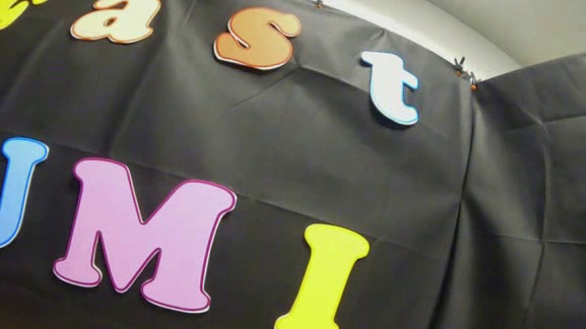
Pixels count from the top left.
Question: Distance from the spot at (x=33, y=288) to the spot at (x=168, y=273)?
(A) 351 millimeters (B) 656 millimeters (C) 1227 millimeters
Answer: A

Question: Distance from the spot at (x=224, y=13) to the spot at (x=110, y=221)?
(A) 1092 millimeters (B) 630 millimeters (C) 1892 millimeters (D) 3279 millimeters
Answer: B

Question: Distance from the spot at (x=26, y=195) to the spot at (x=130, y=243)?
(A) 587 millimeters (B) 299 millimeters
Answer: B

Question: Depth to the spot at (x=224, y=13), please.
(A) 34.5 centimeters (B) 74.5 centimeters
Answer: B

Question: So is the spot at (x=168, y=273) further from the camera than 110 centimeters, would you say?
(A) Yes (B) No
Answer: B

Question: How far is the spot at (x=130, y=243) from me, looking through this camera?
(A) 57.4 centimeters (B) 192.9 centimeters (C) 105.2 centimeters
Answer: A

